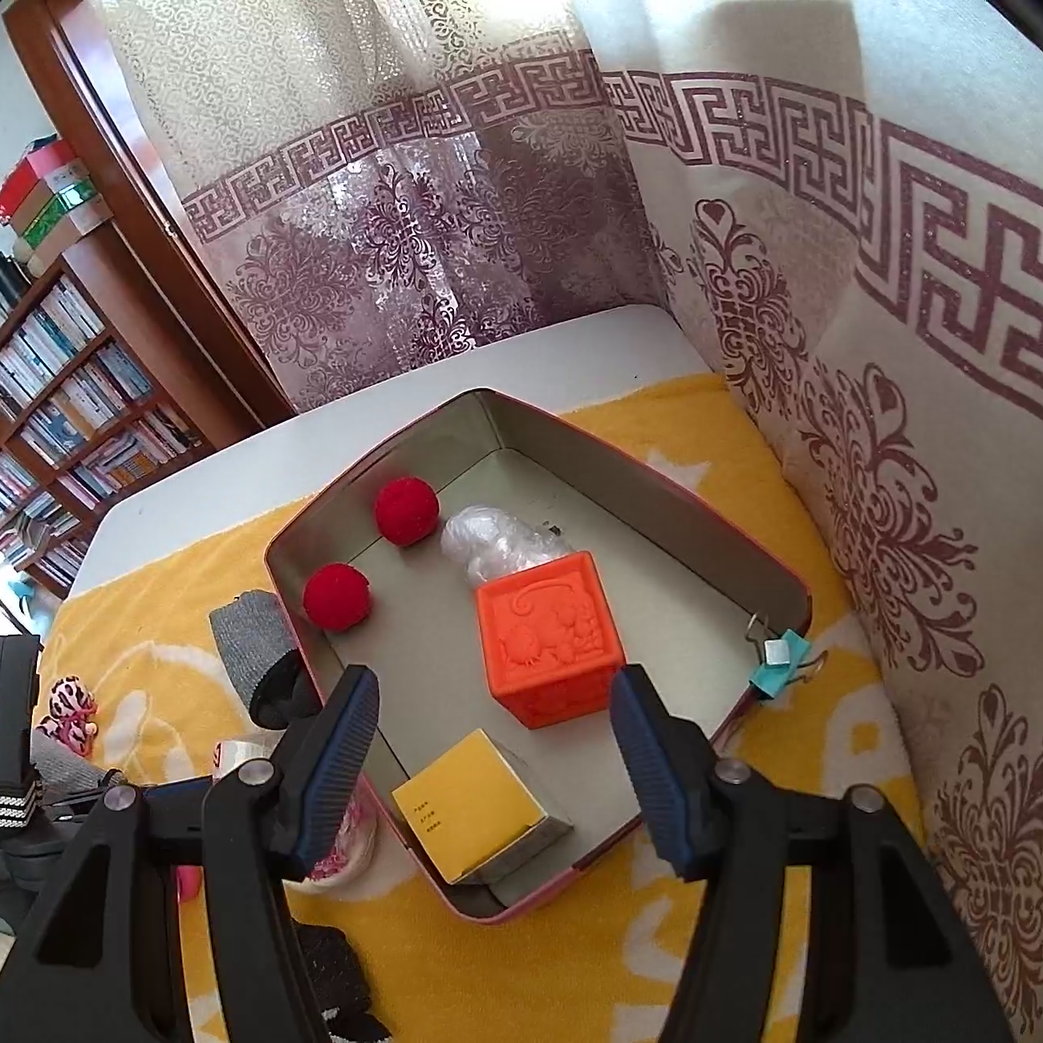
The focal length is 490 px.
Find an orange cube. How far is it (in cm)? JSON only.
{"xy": [549, 639], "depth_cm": 19.0}
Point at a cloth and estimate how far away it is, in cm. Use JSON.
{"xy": [584, 968], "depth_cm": 14.7}
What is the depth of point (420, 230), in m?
0.438
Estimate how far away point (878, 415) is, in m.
0.107
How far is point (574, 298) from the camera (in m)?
0.428
